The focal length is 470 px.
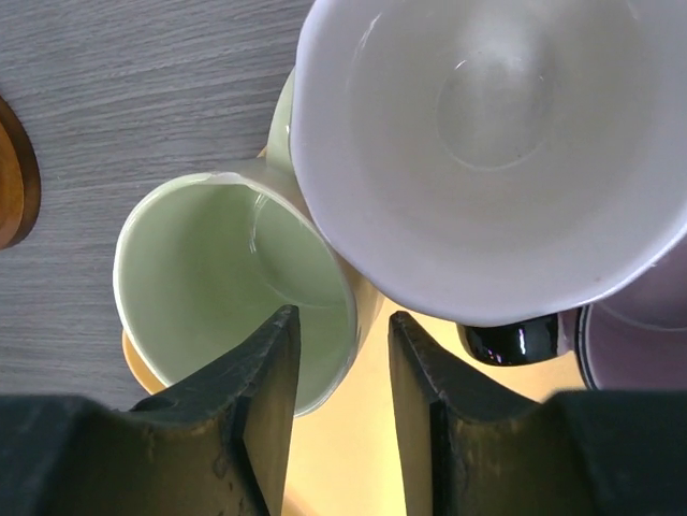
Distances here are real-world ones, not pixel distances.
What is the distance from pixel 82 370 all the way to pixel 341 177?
0.950 feet

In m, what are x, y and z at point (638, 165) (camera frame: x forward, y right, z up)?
(0.093, 0.060, 0.019)

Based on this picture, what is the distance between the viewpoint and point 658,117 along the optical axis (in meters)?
0.089

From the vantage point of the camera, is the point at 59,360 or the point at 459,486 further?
the point at 59,360

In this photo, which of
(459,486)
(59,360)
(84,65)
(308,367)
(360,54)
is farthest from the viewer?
(59,360)

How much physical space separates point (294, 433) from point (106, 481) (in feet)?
0.814

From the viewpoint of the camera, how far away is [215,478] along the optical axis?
0.196 ft

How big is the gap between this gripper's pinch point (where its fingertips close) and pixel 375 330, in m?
0.090

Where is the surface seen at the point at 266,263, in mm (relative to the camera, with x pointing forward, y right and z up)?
(214, -35, -3)

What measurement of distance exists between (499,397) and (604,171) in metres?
0.059

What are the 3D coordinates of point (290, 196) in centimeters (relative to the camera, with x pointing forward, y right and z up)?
(13.1, -1.5, 1.7)

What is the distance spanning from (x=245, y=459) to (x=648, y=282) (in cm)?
17.8

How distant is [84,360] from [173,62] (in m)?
0.205

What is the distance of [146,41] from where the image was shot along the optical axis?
0.228 metres

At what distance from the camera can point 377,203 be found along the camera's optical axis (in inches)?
4.40

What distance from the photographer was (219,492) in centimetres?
6.2

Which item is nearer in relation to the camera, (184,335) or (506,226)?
(506,226)

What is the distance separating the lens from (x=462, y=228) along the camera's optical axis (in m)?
0.116

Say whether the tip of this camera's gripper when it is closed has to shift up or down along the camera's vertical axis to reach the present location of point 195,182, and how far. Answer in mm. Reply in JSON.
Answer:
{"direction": "up", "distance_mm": 42}

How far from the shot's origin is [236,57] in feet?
0.712

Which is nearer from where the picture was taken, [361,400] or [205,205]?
[205,205]

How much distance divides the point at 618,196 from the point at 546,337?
0.052 meters

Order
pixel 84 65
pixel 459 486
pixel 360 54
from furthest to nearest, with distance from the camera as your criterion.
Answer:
1. pixel 84 65
2. pixel 360 54
3. pixel 459 486

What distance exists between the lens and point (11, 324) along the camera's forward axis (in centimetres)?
32.3

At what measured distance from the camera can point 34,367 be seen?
329 millimetres

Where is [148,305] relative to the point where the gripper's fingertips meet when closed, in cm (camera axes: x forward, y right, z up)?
(1.9, -7.0, 0.3)

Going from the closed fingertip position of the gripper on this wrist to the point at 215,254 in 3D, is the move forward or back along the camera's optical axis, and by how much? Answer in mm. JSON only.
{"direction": "forward", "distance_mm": 45}
